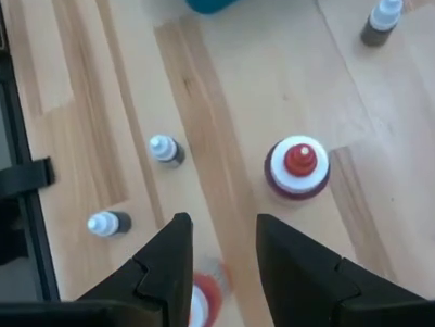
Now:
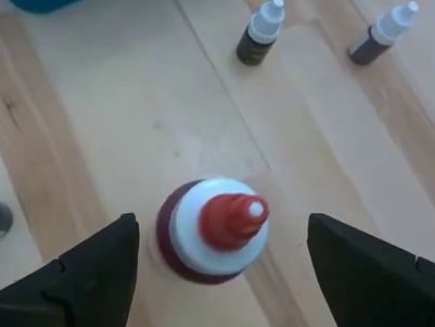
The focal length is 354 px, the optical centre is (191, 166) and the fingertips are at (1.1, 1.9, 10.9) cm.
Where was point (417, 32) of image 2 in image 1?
out of view
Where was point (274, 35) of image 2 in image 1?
[394, 22]
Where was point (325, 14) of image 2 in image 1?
out of view
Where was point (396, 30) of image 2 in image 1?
out of view
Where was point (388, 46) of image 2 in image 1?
out of view
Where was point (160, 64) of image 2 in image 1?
[292, 49]
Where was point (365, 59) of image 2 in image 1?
out of view
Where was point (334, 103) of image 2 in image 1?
out of view
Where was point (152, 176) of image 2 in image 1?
[278, 134]
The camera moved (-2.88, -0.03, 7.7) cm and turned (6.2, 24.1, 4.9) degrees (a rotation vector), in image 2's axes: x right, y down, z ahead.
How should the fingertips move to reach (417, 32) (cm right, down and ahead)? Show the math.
Same point in image 1: out of view, so can't triangulate
Depth by eye: about 25.7 cm
Right of the camera: about 16.6 cm
Down from the camera: about -9.9 cm
From the fingertips = (right, down, depth) - fingertips = (16.6, -9.9, 25.7) - (1.1, 1.9, 10.9) = (15.5, -11.8, 14.8) cm
Would closing now pinch that exact spot? no
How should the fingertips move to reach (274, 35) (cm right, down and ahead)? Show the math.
Same point in image 1: (394, 22)
Lens distortion: small
Without the rotation = (394, 22) rotated by (-6.2, -24.1, -4.9) degrees = (214, 71)
Parallax in x = 214 - 274 = -60 px
Pixels from centre = 214 - 191 = 23 px
Depth = (focal length * move right - pixels from centre * move ahead) / parallax = (354 * (-2.88) - 23 * 7.7) / (-60) = (-1019.52 - 177.1) / (-60) = -1196.62 / (-60) = 19.9 cm
Right of the camera = (x - centre x) * depth / focal length = (274 - 191) * 19.9 / 354 = 4.7 cm
Down from the camera = (y - centre y) * depth / focal length = (35 - 166) * 19.9 / 354 = -7.4 cm
From the fingertips = (right, down, depth) - fingertips = (4.7, -7.4, 19.9) - (1.1, 1.9, 10.9) = (3.6, -9.3, 9.0) cm
Would closing now pinch that exact spot? no
